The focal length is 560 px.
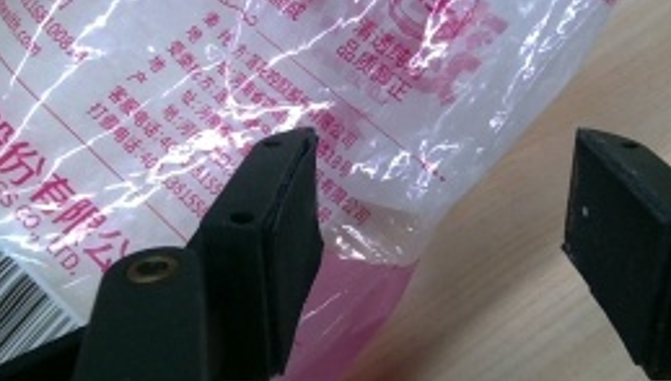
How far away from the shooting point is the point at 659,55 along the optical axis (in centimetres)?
14.9

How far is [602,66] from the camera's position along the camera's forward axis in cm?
15.0

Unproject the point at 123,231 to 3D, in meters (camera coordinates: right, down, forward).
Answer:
(-0.041, 0.008, 0.118)

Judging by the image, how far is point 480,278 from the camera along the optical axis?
132mm

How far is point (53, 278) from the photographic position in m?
0.12

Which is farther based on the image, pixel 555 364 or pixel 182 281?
pixel 555 364

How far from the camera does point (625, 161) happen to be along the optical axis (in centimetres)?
8.4

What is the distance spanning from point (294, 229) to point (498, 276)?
67mm

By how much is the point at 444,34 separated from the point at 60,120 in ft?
0.27

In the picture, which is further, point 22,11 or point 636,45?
point 636,45

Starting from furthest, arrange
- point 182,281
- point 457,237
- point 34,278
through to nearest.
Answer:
1. point 457,237
2. point 34,278
3. point 182,281

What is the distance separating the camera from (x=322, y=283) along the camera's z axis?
0.12 metres

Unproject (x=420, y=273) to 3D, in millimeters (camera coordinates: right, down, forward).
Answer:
(21, 20, 134)

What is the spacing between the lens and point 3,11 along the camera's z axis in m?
0.13

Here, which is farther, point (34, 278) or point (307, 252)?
point (34, 278)

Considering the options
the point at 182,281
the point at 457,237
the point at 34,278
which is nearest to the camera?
the point at 182,281

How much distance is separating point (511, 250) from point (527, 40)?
0.167 ft

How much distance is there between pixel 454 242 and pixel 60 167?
8.7 centimetres

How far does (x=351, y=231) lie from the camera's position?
0.12 metres

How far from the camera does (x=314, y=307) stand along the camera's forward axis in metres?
0.12

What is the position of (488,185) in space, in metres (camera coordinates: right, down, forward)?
(0.040, -0.001, 0.141)

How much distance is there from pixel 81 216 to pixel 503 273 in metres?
0.09
